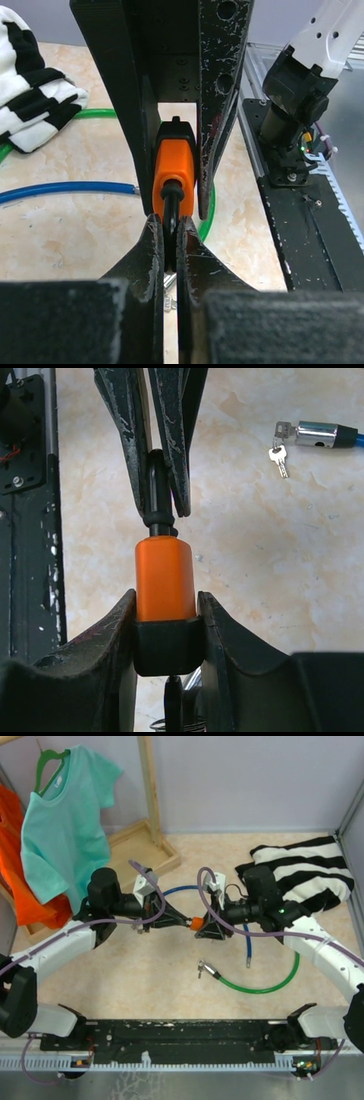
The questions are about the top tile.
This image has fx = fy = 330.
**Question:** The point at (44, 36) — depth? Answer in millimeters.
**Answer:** Maybe 623 millimeters.

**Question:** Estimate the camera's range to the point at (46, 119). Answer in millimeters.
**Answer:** The depth is 458 millimeters.

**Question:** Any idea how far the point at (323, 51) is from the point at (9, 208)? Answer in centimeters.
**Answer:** Close to 43.1 centimeters.

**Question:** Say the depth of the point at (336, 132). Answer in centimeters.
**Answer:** The depth is 60.1 centimeters.

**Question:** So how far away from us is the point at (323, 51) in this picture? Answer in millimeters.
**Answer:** It's roughly 407 millimeters from the lens.

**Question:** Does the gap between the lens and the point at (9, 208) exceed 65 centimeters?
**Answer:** no

